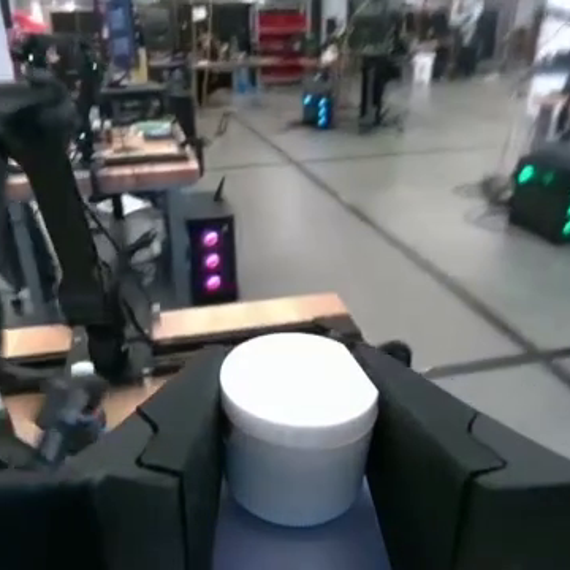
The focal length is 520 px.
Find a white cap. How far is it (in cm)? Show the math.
Location: (300, 395)
Endpoints: (222, 390), (376, 390)
Size in pixels = 376 - 222 = 154 px
True size ≈ 2.6 cm
Depth = focal length · true size / size in pixels = 520 · 2.6 / 154 = 8.8 cm
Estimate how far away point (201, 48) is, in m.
5.907
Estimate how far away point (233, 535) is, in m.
0.087
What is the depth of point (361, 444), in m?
0.084
